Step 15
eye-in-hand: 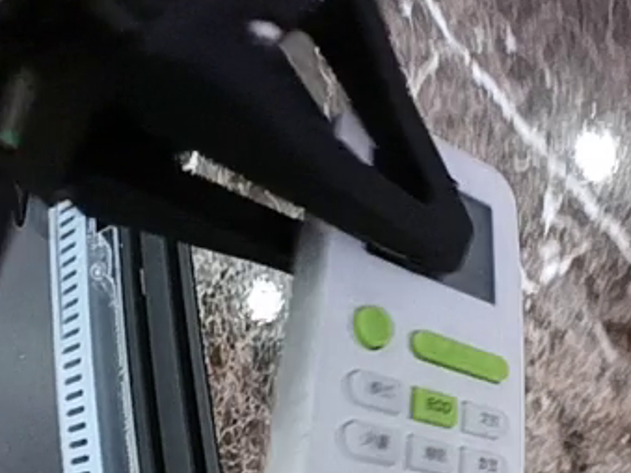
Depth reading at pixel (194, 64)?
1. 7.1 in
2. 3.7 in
2.

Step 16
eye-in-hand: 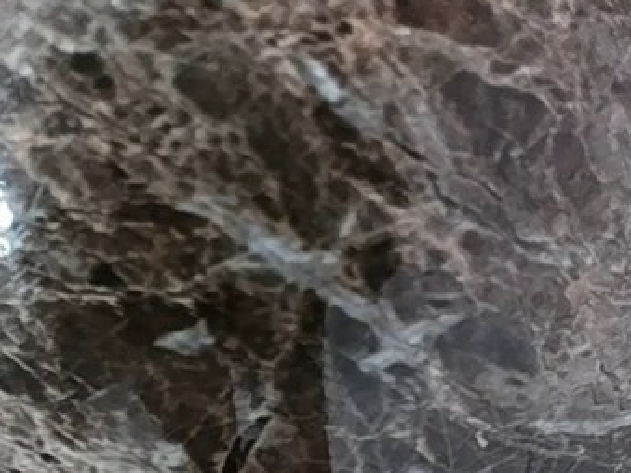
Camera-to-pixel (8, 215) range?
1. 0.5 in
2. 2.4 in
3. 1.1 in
2.

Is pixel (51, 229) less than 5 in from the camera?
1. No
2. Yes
2.

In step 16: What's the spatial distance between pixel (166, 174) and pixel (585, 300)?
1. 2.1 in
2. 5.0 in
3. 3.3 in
1.

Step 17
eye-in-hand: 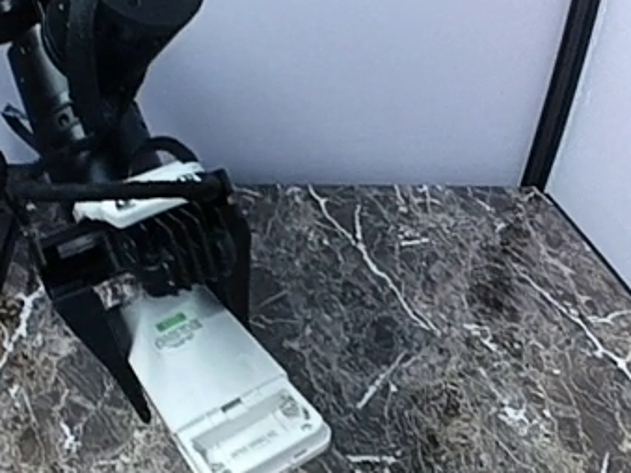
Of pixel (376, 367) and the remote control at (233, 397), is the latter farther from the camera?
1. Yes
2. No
2.

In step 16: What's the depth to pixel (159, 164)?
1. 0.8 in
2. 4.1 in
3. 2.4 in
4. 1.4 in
3.

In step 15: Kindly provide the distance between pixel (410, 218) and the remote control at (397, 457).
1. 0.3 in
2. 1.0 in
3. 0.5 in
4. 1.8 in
4.

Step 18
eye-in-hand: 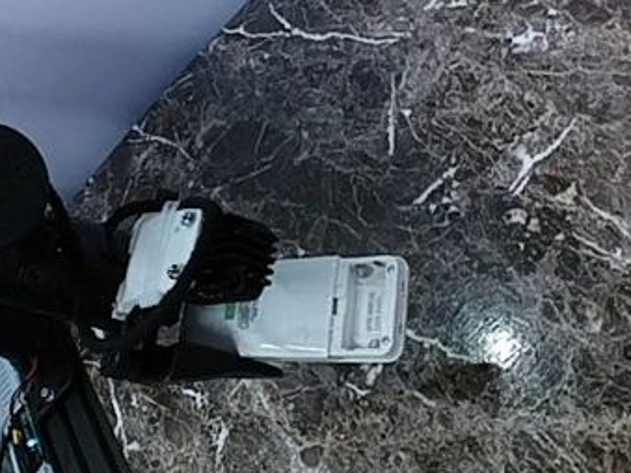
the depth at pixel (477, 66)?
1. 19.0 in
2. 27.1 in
1.

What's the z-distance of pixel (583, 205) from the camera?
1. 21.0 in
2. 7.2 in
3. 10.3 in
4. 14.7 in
4.

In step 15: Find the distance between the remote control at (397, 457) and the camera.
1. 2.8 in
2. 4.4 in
2.

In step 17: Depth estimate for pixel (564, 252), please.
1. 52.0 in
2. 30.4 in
2.

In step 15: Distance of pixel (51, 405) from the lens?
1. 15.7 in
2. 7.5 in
1.

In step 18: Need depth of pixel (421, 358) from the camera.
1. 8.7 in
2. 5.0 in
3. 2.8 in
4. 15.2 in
4.

